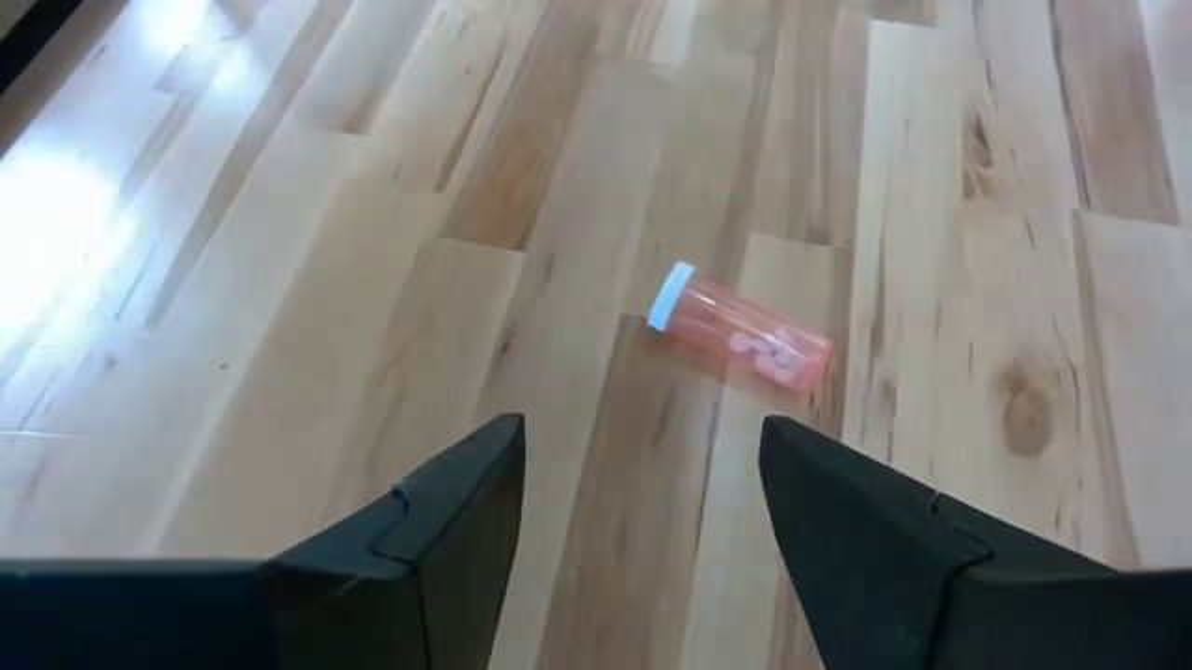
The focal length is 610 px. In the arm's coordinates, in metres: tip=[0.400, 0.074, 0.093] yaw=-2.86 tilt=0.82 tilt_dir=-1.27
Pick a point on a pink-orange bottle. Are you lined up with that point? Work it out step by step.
Pink-orange bottle: at (701, 313)
Spot straight below the gripper: (640, 534)
Offset right in the image ≈ 0.024 m
Offset up in the image ≈ 0.076 m
Image right, in the arm's axes = (cos(yaw), sin(yaw)) = (cos(-2.86), sin(-2.86)) = (-0.961, -0.278)
Image up, in the arm's axes = (-sin(yaw), cos(yaw)) = (0.278, -0.961)
Move = offset right × image right + offset up × image up = 0.024 × (-0.961, -0.278) + 0.076 × (0.278, -0.961) = (-0.002, -0.080) m
Target = tip + move = (0.400, 0.074) + (-0.002, -0.080) = (0.398, -0.006) m
Length of the move = √((-0.002)² + (-0.080)²) = 0.080 m
Lined up (within 0.02 m)? 0.080 ≥ 0.02, so no
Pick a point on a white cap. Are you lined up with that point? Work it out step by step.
White cap: at (680, 272)
Spot straight below the gripper: (640, 534)
Offset right in the image ≈ 0.016 m
Offset up in the image ≈ 0.086 m
Image right, in the arm's axes = (cos(yaw), sin(yaw)) = (cos(-2.86), sin(-2.86)) = (-0.961, -0.278)
Image up, in the arm's axes = (-sin(yaw), cos(yaw)) = (0.278, -0.961)
Move = offset right × image right + offset up × image up = 0.016 × (-0.961, -0.278) + 0.086 × (0.278, -0.961) = (0.009, -0.087) m
Target = tip + move = (0.400, 0.074) + (0.009, -0.087) = (0.409, -0.013) m
Length of the move = √(0.009² + (-0.087)²) = 0.087 m
Lined up (within 0.02 m)? 0.087 ≥ 0.02, so no
